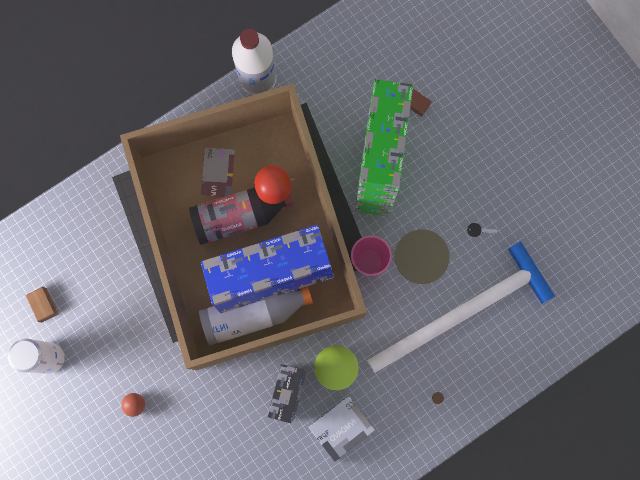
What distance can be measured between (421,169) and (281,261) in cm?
33.0

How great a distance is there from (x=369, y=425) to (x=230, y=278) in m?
0.339

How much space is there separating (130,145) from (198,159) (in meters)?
0.141

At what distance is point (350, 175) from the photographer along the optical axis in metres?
1.590

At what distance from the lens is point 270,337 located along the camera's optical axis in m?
1.424

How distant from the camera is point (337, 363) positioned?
4.816 ft

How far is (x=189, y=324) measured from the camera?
1.542m

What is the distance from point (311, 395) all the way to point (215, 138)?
48.4 cm

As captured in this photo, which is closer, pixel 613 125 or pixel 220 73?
pixel 613 125

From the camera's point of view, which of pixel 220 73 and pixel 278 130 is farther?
pixel 220 73

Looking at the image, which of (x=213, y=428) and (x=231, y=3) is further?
(x=231, y=3)

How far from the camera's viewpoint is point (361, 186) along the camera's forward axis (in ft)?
4.526

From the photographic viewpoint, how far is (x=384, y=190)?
138.3 centimetres

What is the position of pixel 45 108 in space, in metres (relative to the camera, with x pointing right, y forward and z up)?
(-0.794, 2.593, 0.380)

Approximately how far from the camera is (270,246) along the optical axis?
1443 millimetres

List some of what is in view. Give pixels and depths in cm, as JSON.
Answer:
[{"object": "bottle", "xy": [251, 316], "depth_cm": 148.6}, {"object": "cup", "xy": [371, 255], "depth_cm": 156.0}]

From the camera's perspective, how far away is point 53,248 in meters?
1.572

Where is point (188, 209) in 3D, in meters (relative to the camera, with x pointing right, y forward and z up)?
(-0.232, 1.579, 0.054)
